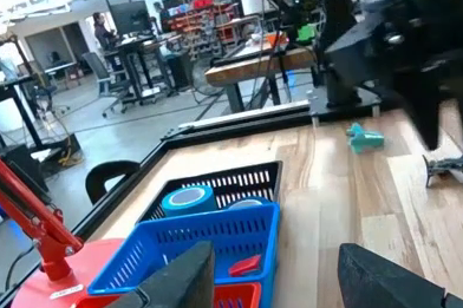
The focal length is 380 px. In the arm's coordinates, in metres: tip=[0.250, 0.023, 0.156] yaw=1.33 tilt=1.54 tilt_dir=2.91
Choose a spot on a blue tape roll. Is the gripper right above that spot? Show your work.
Blue tape roll: pixel (190, 201)
Spot straight below the gripper: below the image
Error right in the image ≈ -0.097 m
Error up in the image ≈ 0.310 m
Image right, in the arm's axes = (cos(yaw), sin(yaw)) = (cos(1.33), sin(1.33)) = (0.238, 0.971)
Image up, in the arm's axes = (-sin(yaw), cos(yaw)) = (-0.971, 0.238)
Move = error right × image right + error up × image up = -0.097 × (0.238, 0.971) + 0.310 × (-0.971, 0.238) = (-0.324, -0.020) m
Target = tip + move = (0.250, 0.023) + (-0.324, -0.020) = (-0.074, 0.003) m
Length of the move = √((-0.324)² + (-0.020)²) = 0.325 m
Lined up (within 0.02 m)? 0.325 ≥ 0.02, so no
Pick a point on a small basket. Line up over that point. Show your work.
Small basket: pixel (248, 181)
Spot straight below the gripper: below the image
Error right in the image ≈ -0.031 m
Error up in the image ≈ 0.365 m
Image right, in the arm's axes = (cos(yaw), sin(yaw)) = (cos(1.33), sin(1.33)) = (0.238, 0.971)
Image up, in the arm's axes = (-sin(yaw), cos(yaw)) = (-0.971, 0.238)
Move = error right × image right + error up × image up = -0.031 × (0.238, 0.971) + 0.365 × (-0.971, 0.238) = (-0.362, 0.057) m
Target = tip + move = (0.250, 0.023) + (-0.362, 0.057) = (-0.112, 0.080) m
Length of the move = √((-0.362)² + 0.057²) = 0.366 m
Lined up already (within 0.02 m)? 0.366 ≥ 0.02, so no
